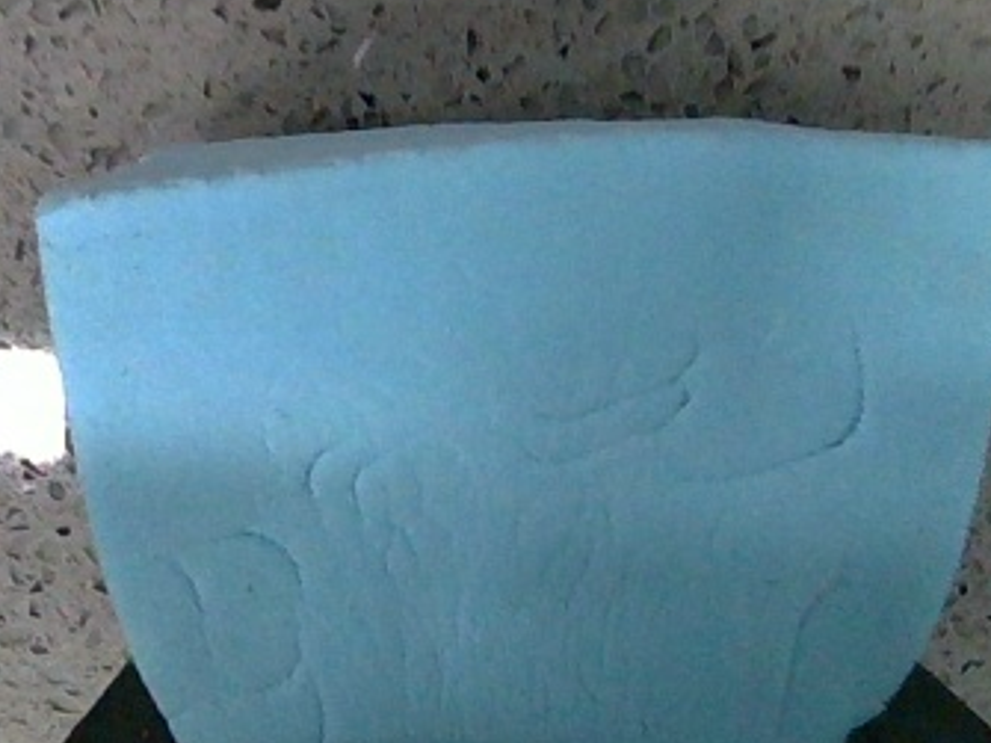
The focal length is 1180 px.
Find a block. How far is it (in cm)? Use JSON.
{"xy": [533, 466], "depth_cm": 7.1}
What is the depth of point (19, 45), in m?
0.13
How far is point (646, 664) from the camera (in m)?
0.07
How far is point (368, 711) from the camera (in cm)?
7.3
